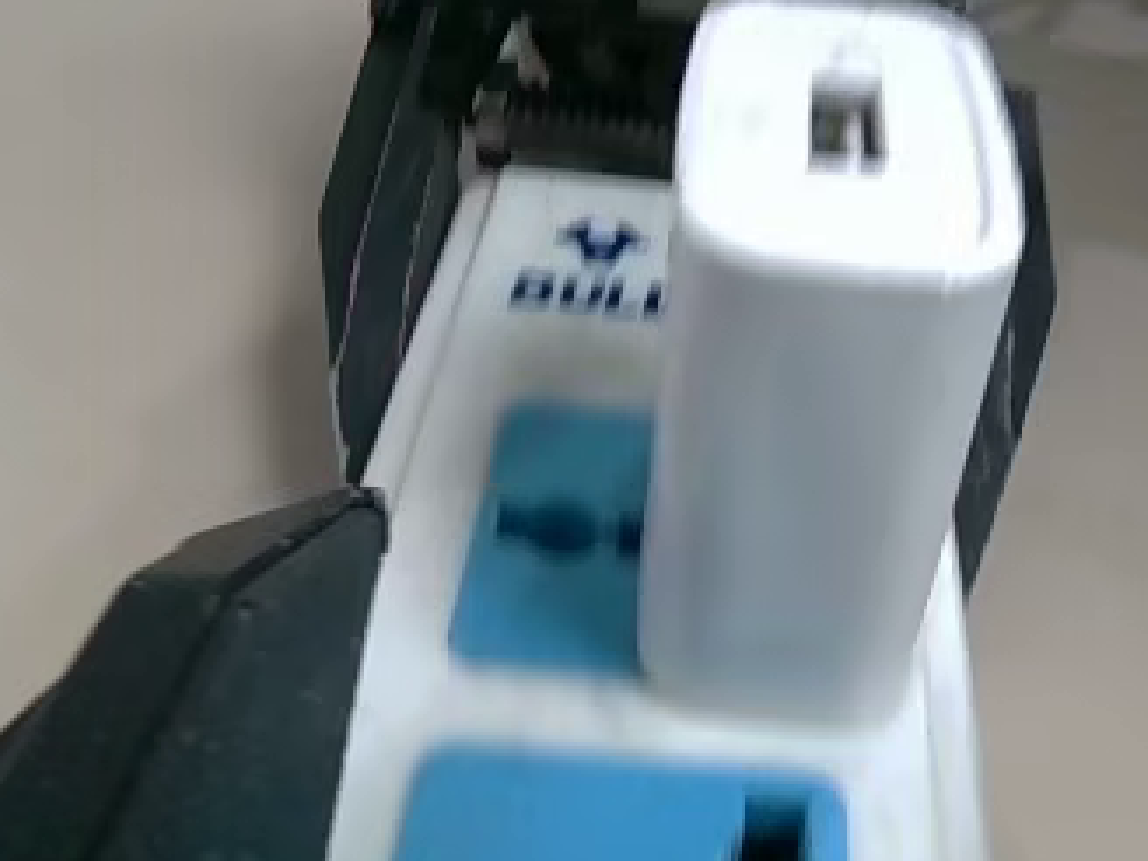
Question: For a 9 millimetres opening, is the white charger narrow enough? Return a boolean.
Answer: False

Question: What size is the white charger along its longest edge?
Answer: It measures roughly 59 millimetres.

